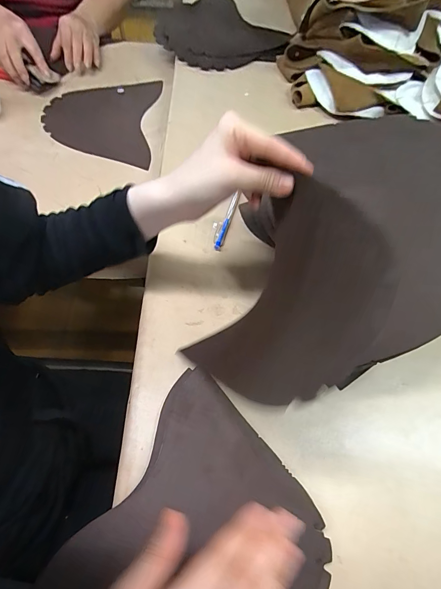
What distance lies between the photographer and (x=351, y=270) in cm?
24.1

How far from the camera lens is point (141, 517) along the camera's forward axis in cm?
26.0

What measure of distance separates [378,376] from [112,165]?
52.8cm

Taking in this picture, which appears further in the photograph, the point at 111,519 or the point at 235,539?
the point at 111,519

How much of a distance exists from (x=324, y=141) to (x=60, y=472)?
0.558 metres

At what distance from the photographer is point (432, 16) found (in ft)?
2.251

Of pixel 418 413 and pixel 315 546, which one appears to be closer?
pixel 315 546

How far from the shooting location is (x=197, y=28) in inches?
28.67

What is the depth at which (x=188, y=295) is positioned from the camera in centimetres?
43.2

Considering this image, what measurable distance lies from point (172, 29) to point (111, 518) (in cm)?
83.1

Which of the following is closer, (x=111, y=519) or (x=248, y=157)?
(x=111, y=519)

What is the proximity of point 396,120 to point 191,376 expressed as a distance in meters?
0.404

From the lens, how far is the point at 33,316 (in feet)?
3.690

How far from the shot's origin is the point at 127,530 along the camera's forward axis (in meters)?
0.251

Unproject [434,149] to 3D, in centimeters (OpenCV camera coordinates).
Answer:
(23.5, -14.8, 41.3)

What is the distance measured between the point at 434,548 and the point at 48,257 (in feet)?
1.667

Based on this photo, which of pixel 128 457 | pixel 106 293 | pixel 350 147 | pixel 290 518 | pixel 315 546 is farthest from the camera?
pixel 106 293

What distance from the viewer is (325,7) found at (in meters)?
0.631

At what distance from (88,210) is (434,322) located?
1.236ft

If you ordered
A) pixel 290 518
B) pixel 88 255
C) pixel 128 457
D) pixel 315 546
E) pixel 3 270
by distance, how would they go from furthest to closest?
pixel 88 255
pixel 3 270
pixel 128 457
pixel 315 546
pixel 290 518

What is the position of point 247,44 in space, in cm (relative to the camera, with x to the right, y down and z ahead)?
(4.6, -43.5, 72.4)

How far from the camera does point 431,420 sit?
0.360 m

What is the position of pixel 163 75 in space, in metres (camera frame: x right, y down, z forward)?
(-0.115, -0.409, 0.762)
